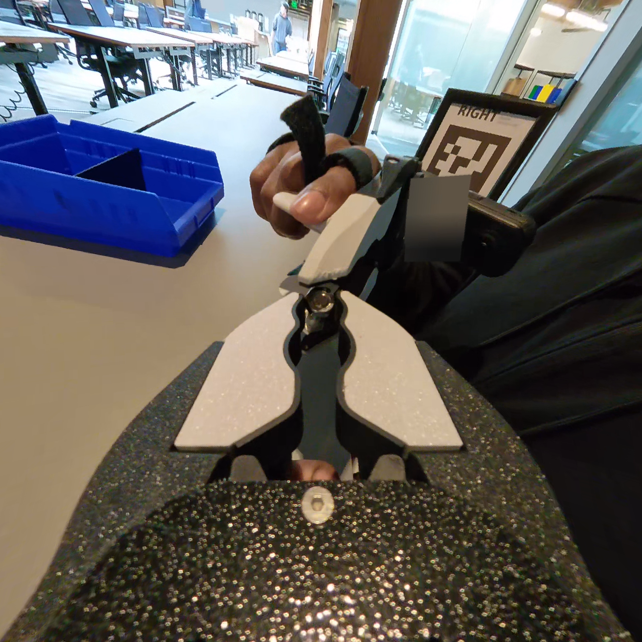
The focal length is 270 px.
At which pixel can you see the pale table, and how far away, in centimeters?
(100, 346), 29.5 centimeters

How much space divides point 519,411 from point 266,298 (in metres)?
0.315

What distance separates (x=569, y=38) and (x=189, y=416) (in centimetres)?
549.8

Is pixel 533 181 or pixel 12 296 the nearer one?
pixel 12 296

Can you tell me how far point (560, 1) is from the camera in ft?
10.371

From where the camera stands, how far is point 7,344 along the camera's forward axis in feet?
0.908

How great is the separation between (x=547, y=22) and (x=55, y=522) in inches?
222.29

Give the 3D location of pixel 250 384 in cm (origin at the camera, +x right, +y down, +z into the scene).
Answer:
(-2.0, 1.8, 7.9)

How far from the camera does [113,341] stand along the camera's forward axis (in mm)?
302

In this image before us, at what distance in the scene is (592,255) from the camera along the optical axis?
0.222m

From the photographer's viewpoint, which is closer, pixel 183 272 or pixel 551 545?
pixel 551 545

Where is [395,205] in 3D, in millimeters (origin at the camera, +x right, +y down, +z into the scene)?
(45, -69, 164)

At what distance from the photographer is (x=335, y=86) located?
312.3 centimetres

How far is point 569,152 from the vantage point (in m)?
1.661

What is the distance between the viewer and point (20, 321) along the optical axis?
0.298m

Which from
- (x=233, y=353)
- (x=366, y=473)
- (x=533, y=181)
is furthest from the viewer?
(x=533, y=181)

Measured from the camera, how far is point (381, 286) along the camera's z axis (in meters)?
0.357

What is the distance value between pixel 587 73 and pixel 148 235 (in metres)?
2.394
